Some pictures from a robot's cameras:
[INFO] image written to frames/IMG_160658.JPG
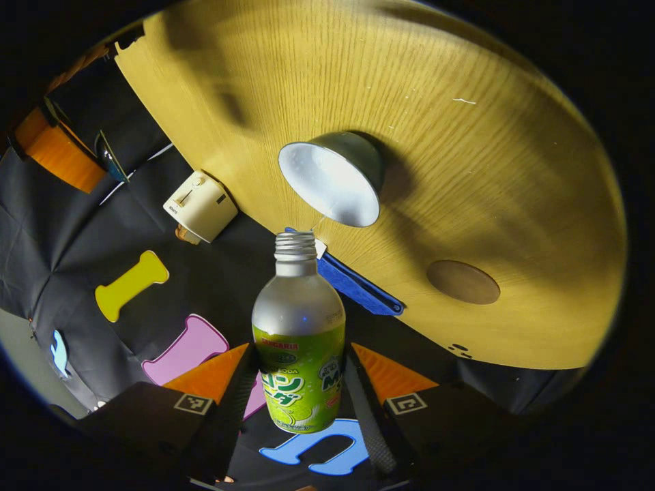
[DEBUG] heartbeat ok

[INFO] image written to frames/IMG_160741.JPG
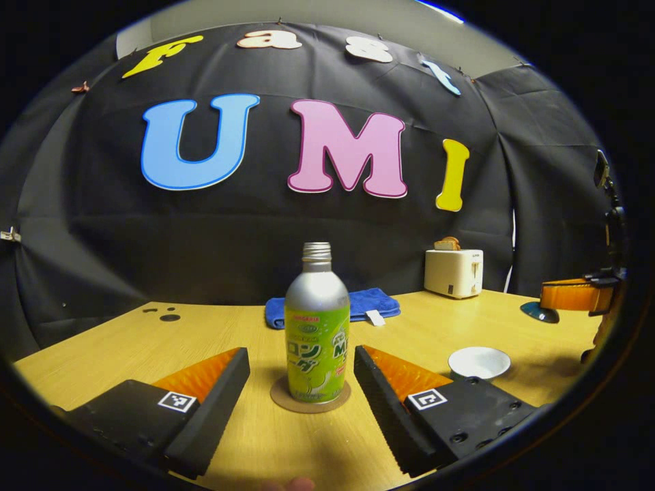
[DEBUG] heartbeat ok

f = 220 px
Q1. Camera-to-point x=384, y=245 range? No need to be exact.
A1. ~65 centimetres.

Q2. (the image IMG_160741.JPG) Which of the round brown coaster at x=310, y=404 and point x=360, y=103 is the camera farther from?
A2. Point x=360, y=103.

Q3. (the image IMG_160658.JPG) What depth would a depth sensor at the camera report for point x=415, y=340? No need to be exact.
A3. ~53 centimetres.

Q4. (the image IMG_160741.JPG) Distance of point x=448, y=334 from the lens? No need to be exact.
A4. ~33 centimetres.

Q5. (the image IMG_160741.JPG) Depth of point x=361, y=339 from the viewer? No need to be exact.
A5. ~35 centimetres.

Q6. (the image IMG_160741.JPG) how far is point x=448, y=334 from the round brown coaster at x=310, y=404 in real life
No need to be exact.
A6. ~29 centimetres.

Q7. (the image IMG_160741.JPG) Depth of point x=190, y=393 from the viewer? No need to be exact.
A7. ~6 centimetres.

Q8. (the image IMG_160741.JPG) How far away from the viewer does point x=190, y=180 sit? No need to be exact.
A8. ~45 centimetres.

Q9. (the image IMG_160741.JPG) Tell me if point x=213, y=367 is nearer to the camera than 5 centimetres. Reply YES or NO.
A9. NO.

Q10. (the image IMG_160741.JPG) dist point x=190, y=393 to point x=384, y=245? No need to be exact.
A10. ~64 centimetres.

